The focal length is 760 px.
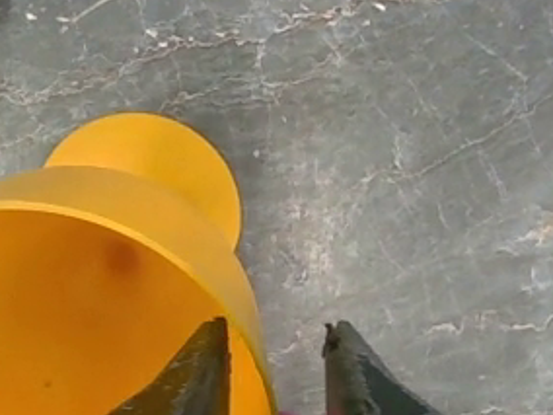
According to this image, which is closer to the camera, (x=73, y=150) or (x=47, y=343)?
(x=47, y=343)

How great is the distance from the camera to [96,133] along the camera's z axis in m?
0.267

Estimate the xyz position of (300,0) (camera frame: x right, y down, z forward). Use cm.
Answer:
(0.9, -7.1, 26.8)

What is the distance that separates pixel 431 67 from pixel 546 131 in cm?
5.1

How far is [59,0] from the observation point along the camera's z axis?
26.3 cm

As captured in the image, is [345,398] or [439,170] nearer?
[345,398]

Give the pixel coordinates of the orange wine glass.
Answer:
[4, 347]

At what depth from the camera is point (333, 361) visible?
4.94 inches

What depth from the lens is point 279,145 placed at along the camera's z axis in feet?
0.916

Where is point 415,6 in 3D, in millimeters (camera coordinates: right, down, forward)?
(49, -70, 271)

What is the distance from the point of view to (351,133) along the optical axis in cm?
28.0

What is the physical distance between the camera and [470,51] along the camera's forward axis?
10.87 inches

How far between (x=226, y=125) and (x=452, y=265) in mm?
102

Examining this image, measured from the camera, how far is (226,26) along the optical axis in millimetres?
269

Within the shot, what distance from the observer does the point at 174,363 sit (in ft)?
0.395

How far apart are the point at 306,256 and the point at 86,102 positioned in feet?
0.320

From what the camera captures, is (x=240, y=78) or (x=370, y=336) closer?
(x=240, y=78)

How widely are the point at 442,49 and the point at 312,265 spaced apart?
0.092m
